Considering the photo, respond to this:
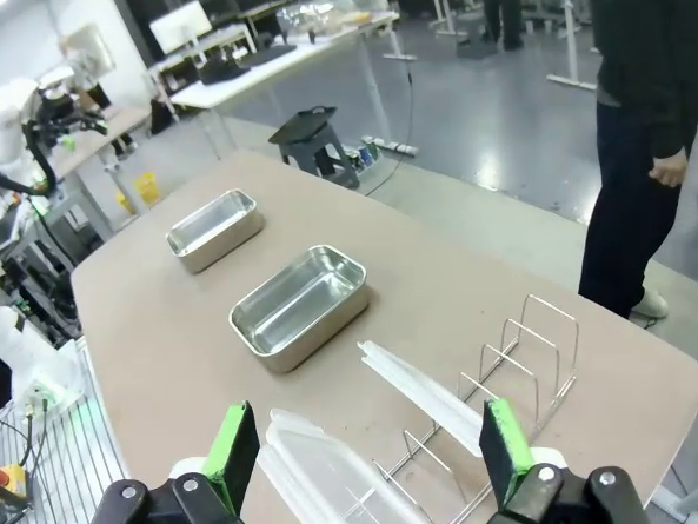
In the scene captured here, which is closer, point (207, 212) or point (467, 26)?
point (207, 212)

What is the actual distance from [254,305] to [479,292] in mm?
322

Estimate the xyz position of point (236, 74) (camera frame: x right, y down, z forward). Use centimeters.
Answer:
(-55.1, -93.0, 191.8)

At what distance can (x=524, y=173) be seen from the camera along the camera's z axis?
7.137 feet

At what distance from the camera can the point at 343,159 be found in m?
2.525

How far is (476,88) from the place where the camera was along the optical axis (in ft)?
10.234

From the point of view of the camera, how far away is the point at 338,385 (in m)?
0.517

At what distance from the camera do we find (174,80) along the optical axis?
4622 mm

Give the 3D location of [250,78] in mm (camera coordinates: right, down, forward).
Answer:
(-452, -855, 1814)

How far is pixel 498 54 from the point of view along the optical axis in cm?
359.1

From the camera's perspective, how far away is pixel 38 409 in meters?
0.778

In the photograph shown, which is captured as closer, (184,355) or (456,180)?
(184,355)

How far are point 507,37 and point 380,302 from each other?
162.98 inches

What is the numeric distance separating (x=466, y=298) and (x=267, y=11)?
5.396 m

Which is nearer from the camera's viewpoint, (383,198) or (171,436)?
(171,436)

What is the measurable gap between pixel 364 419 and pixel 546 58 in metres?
3.892

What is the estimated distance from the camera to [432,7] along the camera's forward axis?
15.523ft

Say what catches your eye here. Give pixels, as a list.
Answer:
- translucent lid (334,478)
